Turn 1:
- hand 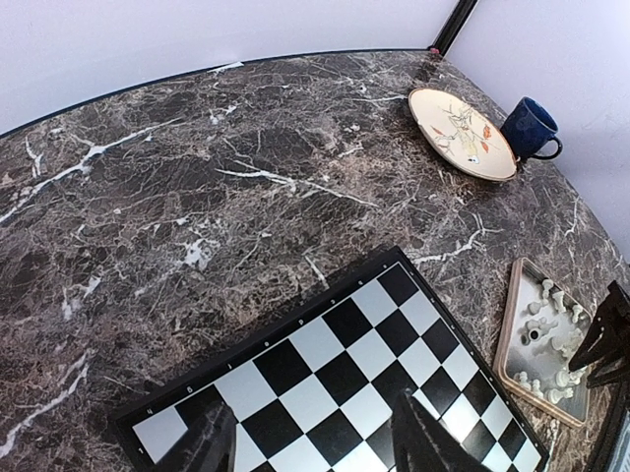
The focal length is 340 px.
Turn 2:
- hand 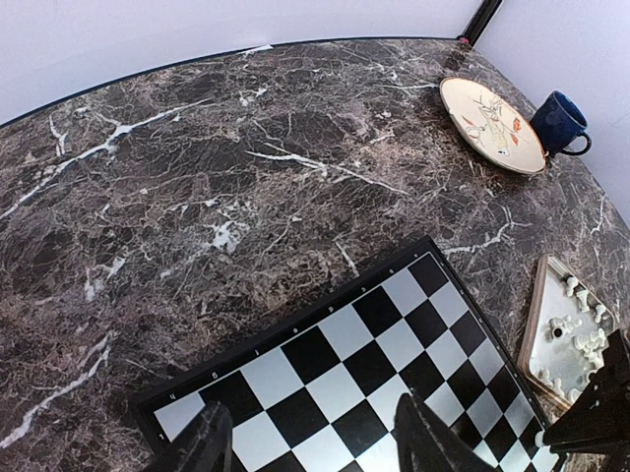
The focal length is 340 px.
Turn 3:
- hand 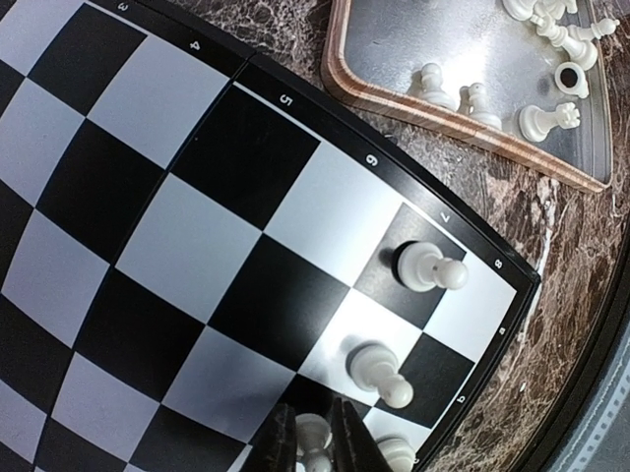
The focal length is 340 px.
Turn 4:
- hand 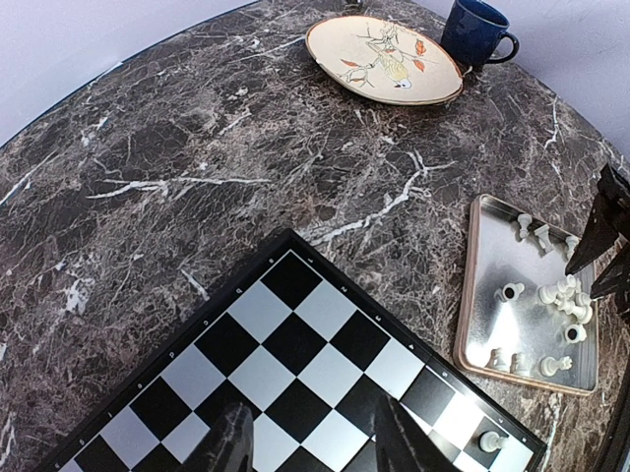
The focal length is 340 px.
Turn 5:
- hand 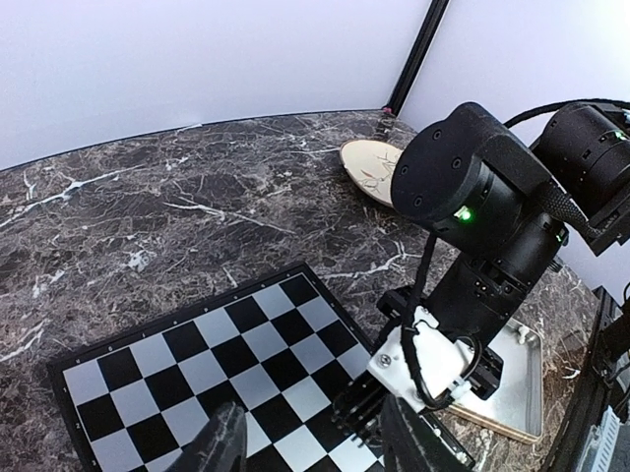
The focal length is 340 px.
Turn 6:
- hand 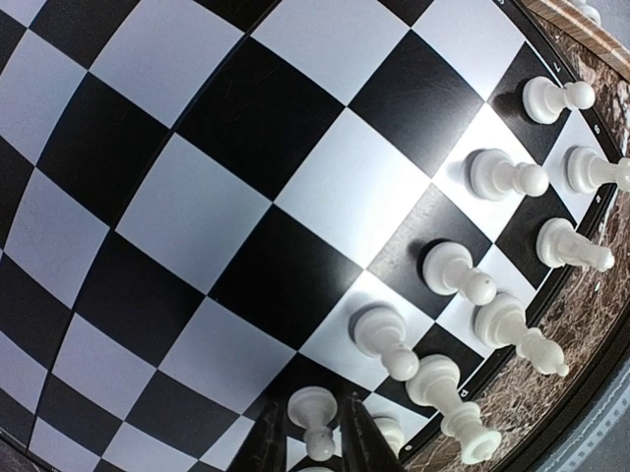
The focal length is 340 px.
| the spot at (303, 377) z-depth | 9.9 centimetres |
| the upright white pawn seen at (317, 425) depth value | 8.8 centimetres |
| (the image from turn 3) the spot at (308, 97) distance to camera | 9.5 centimetres |
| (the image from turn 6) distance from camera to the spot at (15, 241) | 7.9 centimetres |
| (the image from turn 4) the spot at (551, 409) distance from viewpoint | 21.7 centimetres |
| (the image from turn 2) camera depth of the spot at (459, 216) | 34.5 centimetres |
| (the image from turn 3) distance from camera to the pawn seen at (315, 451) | 8.1 centimetres |
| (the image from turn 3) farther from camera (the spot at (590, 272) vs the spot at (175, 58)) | the spot at (590, 272) |
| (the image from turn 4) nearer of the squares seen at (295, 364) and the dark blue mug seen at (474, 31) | the squares |
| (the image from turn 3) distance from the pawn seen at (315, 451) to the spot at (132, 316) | 6.5 centimetres |
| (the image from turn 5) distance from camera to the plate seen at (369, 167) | 56.7 centimetres |
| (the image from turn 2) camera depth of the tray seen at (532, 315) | 29.8 centimetres |
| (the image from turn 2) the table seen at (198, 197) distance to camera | 28.0 centimetres |
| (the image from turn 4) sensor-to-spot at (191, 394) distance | 19.0 centimetres |
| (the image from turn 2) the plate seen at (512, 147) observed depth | 43.6 centimetres |
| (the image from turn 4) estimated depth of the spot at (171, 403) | 18.6 centimetres |
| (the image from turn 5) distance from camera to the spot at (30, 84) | 32.1 centimetres |
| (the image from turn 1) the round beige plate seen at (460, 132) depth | 47.7 centimetres |
